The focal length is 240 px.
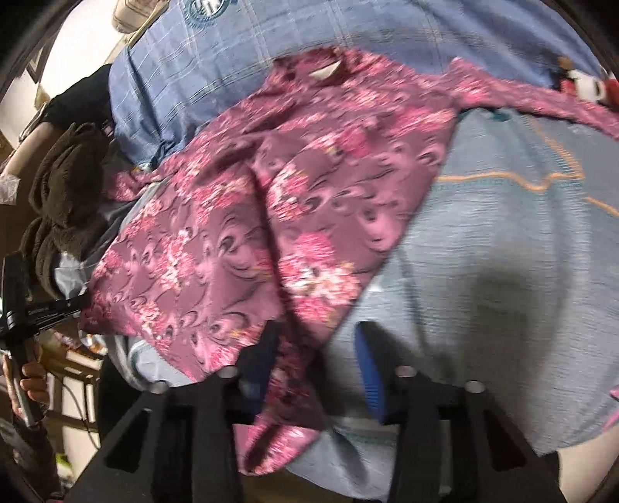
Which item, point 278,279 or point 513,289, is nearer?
point 513,289

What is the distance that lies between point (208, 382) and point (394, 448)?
92mm

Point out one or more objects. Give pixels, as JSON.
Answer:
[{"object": "shirt", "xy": [271, 217]}]

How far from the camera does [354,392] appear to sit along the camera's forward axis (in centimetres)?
10.6

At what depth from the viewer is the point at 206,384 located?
69 millimetres

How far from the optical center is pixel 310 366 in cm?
12.1

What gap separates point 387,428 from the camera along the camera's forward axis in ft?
0.300

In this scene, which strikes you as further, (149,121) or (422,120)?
(149,121)

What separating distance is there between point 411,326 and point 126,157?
0.790 meters

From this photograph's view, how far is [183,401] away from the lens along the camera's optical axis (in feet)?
0.205

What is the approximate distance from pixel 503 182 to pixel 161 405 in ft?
0.676

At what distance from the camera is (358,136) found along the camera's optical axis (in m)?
0.170

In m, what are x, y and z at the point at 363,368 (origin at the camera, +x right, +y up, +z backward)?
(0.021, -0.043, -0.091)

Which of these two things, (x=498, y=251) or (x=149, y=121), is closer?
(x=498, y=251)

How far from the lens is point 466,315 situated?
9.8cm

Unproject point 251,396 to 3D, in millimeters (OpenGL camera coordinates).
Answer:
(-21, -45, -70)

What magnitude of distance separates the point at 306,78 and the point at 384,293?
0.407 m

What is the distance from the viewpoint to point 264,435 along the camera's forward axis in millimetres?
107
